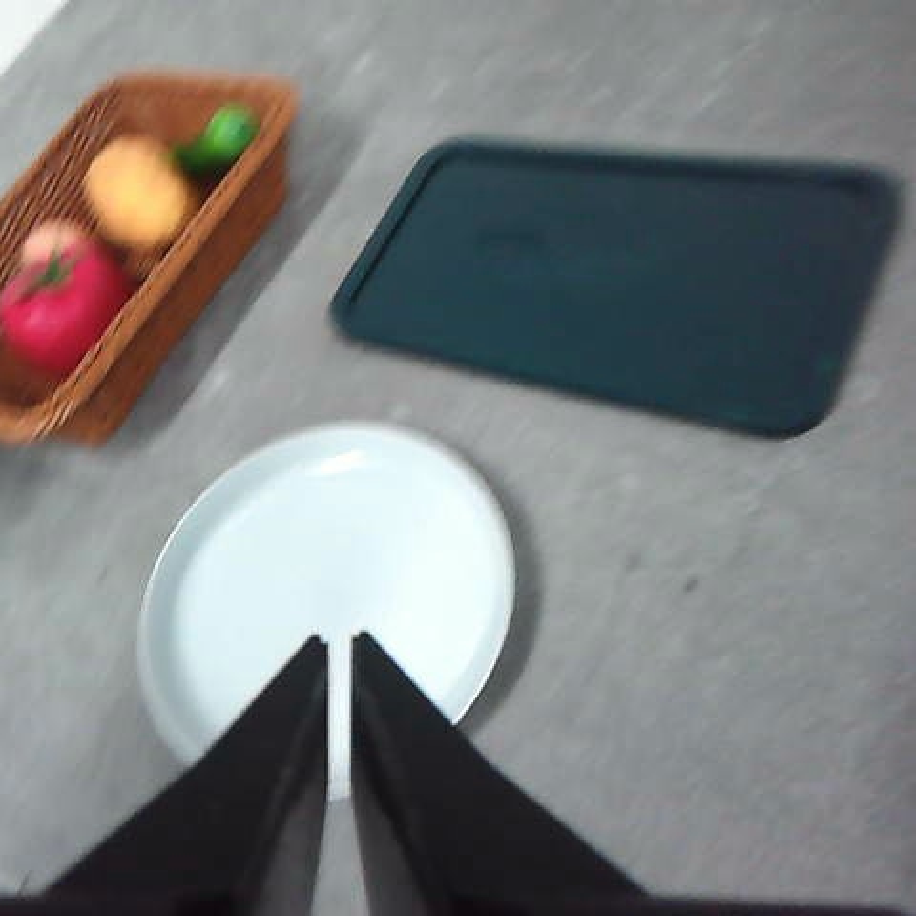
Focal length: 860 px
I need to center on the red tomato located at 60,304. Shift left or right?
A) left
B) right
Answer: A) left
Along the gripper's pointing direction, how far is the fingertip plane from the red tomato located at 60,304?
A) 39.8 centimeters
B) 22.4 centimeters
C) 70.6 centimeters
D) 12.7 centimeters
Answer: A) 39.8 centimeters
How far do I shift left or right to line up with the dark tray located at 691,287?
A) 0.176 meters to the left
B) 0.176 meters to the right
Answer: B) 0.176 meters to the right
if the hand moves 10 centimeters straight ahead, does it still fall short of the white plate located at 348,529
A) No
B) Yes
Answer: B) Yes
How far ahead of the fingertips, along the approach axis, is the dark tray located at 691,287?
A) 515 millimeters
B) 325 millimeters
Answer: B) 325 millimeters
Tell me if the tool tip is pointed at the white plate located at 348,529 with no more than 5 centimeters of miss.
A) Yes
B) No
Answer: B) No
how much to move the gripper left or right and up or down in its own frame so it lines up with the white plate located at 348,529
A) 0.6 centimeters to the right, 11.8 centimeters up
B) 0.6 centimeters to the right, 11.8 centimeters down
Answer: B) 0.6 centimeters to the right, 11.8 centimeters down
